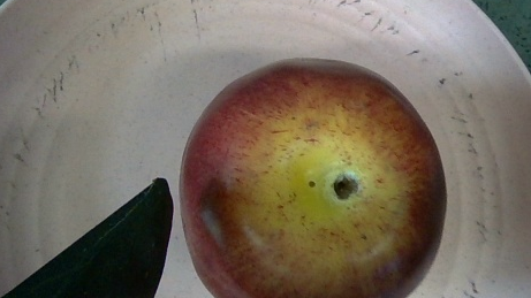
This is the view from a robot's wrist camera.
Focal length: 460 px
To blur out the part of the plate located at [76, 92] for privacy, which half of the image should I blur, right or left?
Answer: Left
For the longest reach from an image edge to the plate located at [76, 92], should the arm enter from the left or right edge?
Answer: Right
